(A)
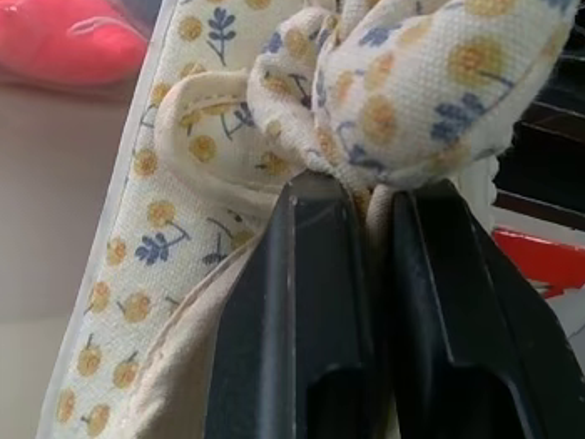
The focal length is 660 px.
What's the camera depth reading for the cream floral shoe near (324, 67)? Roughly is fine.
about 77mm
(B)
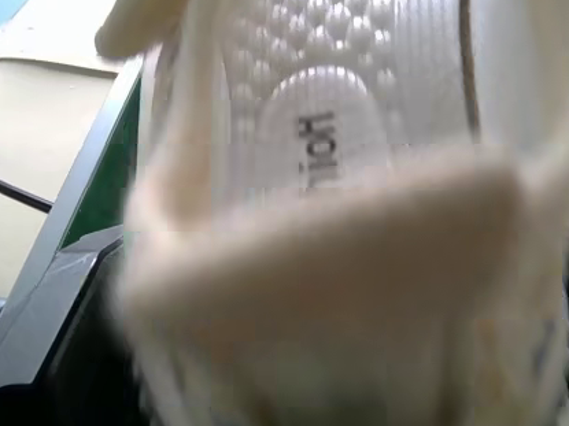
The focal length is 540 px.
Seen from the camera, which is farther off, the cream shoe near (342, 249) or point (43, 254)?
point (43, 254)
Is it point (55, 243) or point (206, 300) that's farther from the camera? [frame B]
point (55, 243)
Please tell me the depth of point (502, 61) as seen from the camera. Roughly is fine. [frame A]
about 60mm
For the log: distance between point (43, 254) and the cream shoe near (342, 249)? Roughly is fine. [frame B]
about 65mm
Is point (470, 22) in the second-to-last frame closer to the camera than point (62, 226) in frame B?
yes
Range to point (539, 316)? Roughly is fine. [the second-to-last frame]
about 68mm
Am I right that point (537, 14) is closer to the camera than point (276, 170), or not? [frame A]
yes
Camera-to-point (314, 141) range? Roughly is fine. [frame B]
about 74mm
